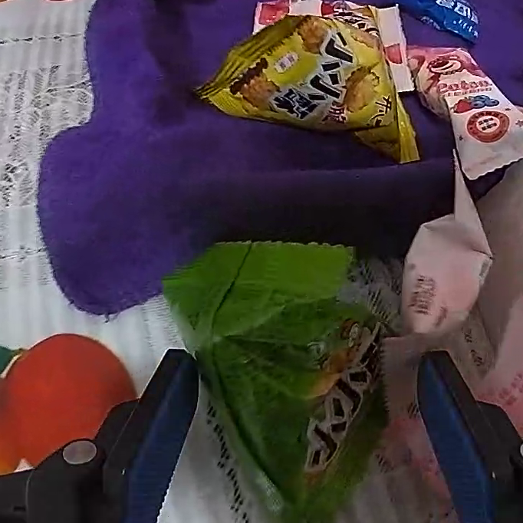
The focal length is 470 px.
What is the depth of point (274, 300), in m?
0.11
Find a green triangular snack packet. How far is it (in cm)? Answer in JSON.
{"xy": [294, 383], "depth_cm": 10.6}
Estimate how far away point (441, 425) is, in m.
0.09
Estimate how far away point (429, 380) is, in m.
0.10
